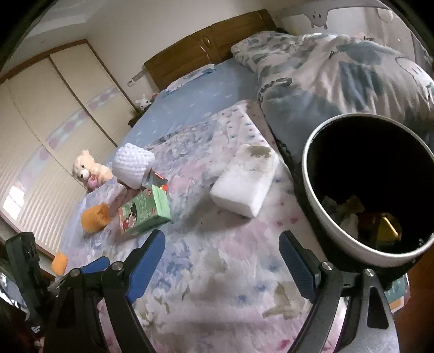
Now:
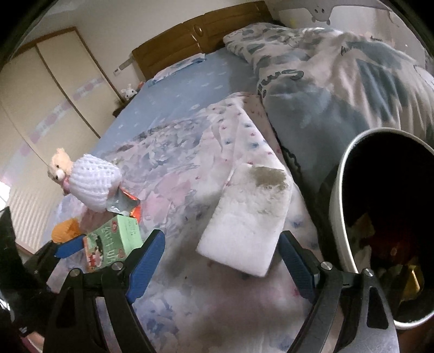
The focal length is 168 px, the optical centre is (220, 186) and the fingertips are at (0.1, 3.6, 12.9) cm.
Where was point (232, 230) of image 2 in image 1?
[233, 179]
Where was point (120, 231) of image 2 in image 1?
[154, 195]
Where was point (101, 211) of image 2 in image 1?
[136, 187]
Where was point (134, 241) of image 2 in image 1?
[163, 204]
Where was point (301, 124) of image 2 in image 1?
[288, 120]
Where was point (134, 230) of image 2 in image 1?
[163, 197]
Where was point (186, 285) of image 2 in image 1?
[201, 229]
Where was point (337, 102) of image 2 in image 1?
[317, 100]
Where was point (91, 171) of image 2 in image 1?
[133, 154]
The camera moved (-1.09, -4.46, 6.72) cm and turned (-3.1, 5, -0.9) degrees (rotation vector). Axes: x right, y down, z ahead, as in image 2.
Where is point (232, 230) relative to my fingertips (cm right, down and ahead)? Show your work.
Match in image 1: (233, 179)
Lens distortion: small
Without the rotation = (233, 179) rotated by (3.1, -5, 0.9) degrees = (219, 170)
Shift in y = 170 - 230 = -60 px
Pixels from centre = 170 - 186 = -16 px
Depth = (focal length * move down - pixels from centre * move ahead) / shift = (168 * (-4.46) - (-16) * 6.72) / (-60) = (-749.28 - (-107.52)) / (-60) = -641.76 / (-60) = 10.7 cm
Right of the camera = (x - centre x) * depth / focal length = (232 - 220) * 10.7 / 168 = 0.8 cm
Down from the camera = (y - centre y) * depth / focal length = (230 - 186) * 10.7 / 168 = 2.8 cm
From the fingertips = (right, down, depth) - fingertips = (0.8, 2.8, 10.7) - (0.1, 3.6, 12.9) = (0.7, -0.8, -2.2) cm
Between the fingers? maybe
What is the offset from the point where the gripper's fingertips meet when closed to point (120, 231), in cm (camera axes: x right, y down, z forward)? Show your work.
Match in image 1: (154, 195)
Lens distortion: too large to triangulate
Estimated depth ~ 13.8 cm
Right of the camera ~ -9.8 cm
Down from the camera ~ 4.4 cm
From the fingertips = (right, down, depth) - fingertips = (-9.8, 4.4, 13.8) - (0.1, 3.6, 12.9) = (-9.9, 0.8, 0.9) cm
Between the fingers? no
